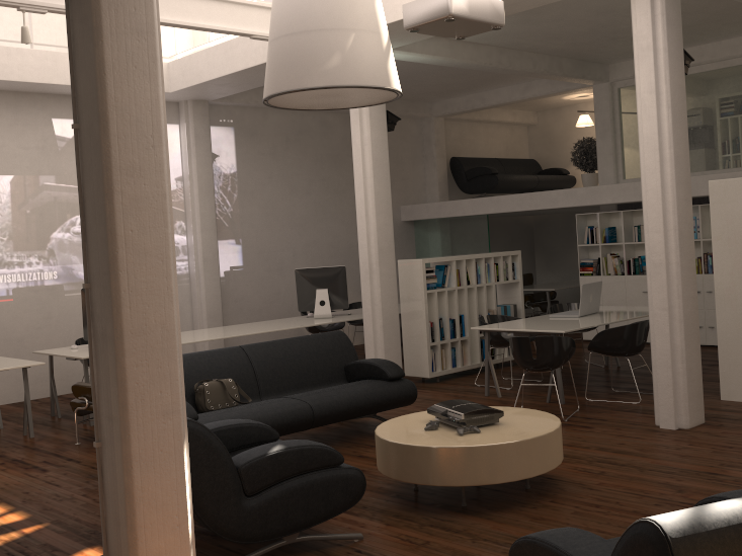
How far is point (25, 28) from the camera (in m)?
9.761
